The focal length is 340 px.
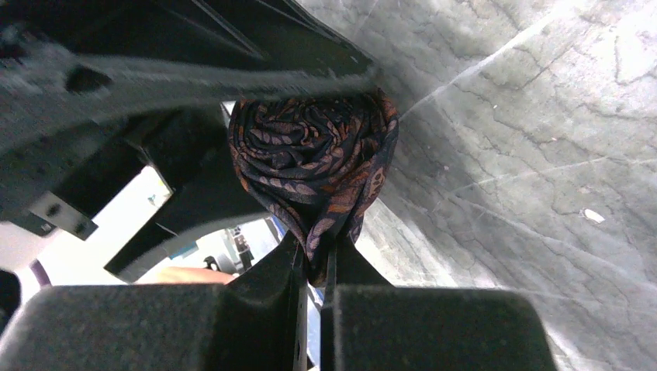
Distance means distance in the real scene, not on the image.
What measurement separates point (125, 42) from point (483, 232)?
12.7 cm

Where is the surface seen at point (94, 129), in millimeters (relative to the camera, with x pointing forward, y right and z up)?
(123, -85, 20)

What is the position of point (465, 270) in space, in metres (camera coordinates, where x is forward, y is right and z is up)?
(0.139, 0.057, -0.036)

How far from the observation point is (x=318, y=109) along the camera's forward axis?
4.71 inches

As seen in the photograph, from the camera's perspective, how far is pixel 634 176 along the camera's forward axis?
2.86 inches

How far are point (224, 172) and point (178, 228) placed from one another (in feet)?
0.126

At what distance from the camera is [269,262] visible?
0.094 m

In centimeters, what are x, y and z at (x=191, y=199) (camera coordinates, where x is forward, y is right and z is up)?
(18.2, -7.3, -0.7)

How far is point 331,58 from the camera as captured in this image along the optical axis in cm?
10.3

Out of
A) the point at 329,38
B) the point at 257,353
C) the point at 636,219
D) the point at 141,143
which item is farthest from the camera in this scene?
the point at 141,143

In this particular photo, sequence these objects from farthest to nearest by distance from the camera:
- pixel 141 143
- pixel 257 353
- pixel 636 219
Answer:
1. pixel 141 143
2. pixel 636 219
3. pixel 257 353

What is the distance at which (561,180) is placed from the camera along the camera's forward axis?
0.087 metres

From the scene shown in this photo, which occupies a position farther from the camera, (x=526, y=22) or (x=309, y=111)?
(x=309, y=111)

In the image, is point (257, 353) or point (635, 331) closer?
point (257, 353)

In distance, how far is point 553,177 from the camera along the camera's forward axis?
0.292 feet

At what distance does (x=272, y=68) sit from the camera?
0.320ft

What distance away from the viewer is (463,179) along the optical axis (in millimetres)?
118

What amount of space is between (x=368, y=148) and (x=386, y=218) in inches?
2.79

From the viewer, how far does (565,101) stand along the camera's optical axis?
7.9 cm

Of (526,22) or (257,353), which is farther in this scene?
(526,22)

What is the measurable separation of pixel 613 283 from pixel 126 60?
0.139 m

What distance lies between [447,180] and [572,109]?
0.052m

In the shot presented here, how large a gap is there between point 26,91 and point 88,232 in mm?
97
